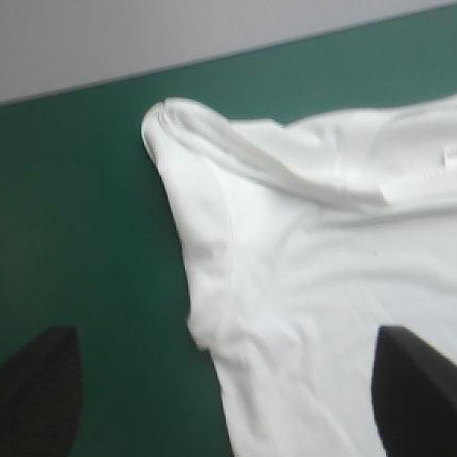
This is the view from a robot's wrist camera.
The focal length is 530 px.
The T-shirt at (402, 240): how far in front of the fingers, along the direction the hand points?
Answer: ~0.268 m
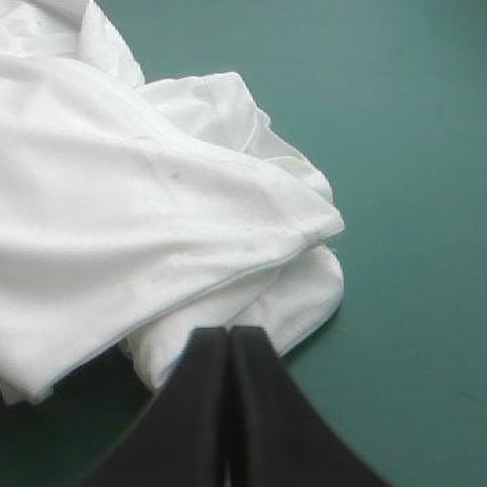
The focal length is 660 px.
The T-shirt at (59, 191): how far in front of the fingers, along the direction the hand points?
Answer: ~0.175 m
